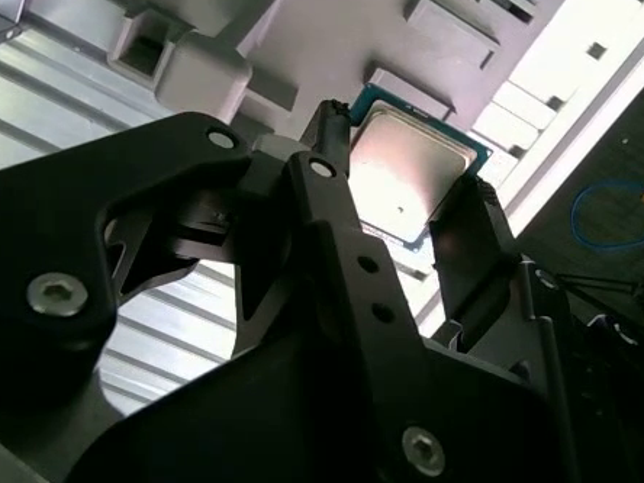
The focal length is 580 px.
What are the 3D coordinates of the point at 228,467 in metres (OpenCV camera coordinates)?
(-0.010, 0.024, 0.064)

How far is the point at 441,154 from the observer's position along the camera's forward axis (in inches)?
6.02

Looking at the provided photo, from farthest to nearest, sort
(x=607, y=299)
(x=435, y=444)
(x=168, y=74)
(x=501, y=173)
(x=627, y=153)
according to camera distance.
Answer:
(x=607, y=299), (x=627, y=153), (x=501, y=173), (x=168, y=74), (x=435, y=444)

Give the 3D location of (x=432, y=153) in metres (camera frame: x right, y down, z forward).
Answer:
(0.030, -0.024, 0.153)

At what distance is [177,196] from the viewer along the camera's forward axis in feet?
0.334

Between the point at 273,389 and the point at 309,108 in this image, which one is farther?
the point at 309,108

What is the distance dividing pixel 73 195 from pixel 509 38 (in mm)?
307

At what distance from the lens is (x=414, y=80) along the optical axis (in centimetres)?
34.7

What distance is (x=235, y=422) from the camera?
68 millimetres

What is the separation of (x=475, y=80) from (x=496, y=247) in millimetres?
242

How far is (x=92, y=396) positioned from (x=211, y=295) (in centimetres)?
39.5

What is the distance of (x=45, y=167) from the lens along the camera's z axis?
8.5 cm

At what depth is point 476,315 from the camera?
13.0cm

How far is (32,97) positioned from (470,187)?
1.083 ft

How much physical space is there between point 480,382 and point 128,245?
0.060 m

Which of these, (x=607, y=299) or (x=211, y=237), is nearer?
(x=211, y=237)

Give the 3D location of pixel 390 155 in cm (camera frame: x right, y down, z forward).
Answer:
(1.9, -2.3, 15.4)

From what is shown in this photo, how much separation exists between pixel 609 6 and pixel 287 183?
305mm

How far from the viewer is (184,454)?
2.48 inches

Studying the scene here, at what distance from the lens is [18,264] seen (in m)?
0.070

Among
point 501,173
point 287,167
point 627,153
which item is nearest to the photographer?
point 287,167

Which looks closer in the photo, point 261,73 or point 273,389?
point 273,389

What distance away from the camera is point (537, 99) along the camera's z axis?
357mm
